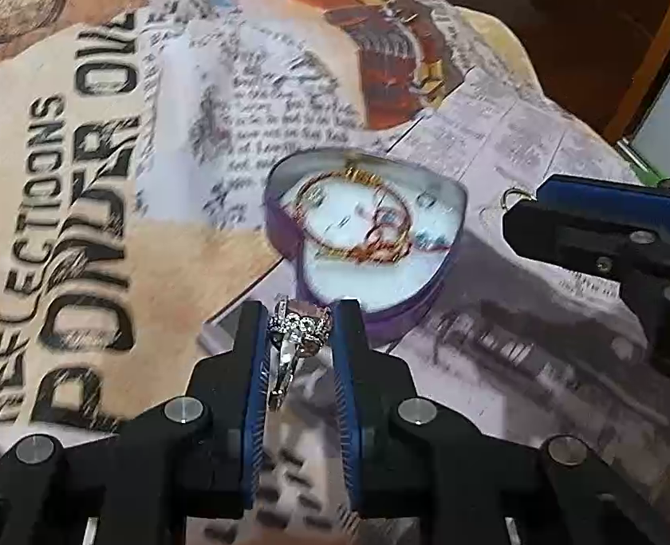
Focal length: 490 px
Distance of the spot at (262, 215) from the lens?
Looks like 10.0 inches.
In this picture, how far from the camera is the spot at (107, 283)?
7.4 inches.
Please determine whether the spot at (56, 7) is closer to the camera than the spot at (5, 227). (yes/no)
no
Of the spot at (597, 87) and the spot at (233, 415), is the latter farther from the camera? (yes/no)
no
Does the spot at (579, 52) sit beyond the 90 inches mark from the camera? (yes/no)
no
